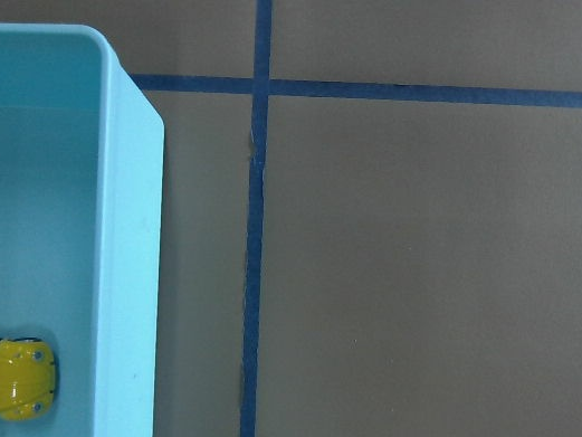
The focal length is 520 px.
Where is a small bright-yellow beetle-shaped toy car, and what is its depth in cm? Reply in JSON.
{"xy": [18, 368], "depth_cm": 31.2}
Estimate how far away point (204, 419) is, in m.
0.338
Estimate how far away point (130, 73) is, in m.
0.335
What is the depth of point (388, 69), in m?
0.336
